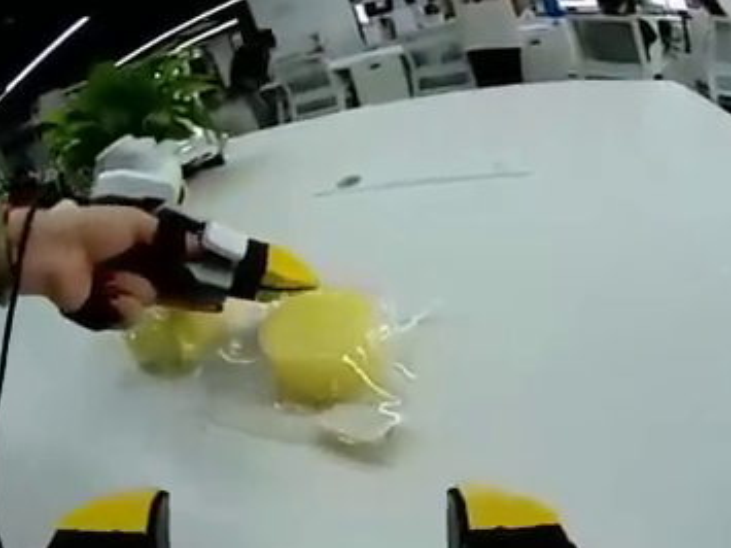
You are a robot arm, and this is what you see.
How much jaw opening does the yellow silicone block at (320, 347) require? A rough figure will do.

7 centimetres

How far away does the yellow silicone block at (320, 347) sit from the point where this was shot? A rough figure will do.

27 centimetres

